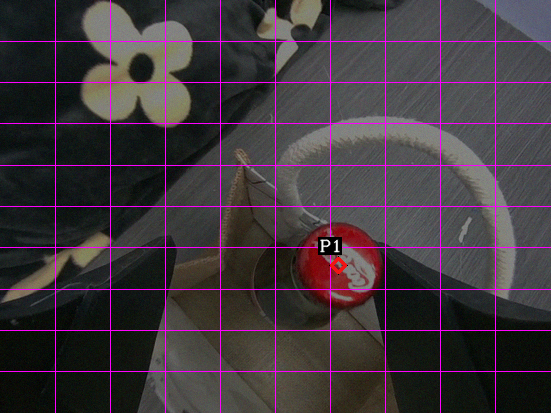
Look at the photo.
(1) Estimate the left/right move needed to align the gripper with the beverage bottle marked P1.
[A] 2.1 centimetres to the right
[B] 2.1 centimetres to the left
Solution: A
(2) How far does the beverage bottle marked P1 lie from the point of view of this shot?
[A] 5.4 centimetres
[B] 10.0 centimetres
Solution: B
